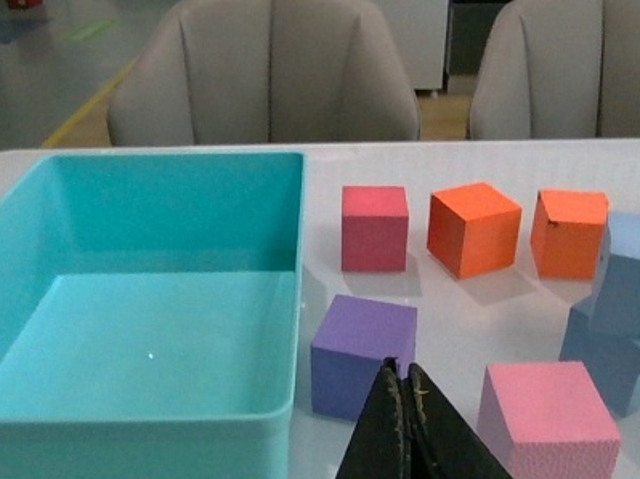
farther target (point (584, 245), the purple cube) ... point (584, 245)
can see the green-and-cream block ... no
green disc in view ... no
